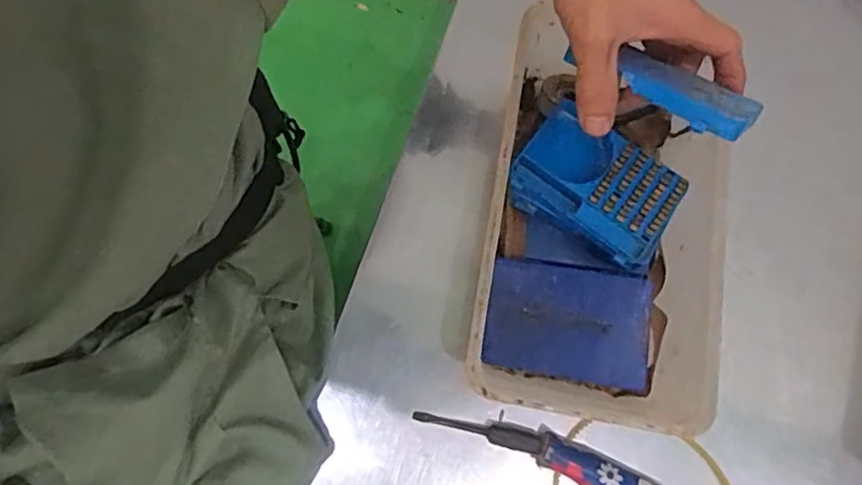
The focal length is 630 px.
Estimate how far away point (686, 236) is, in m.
0.397
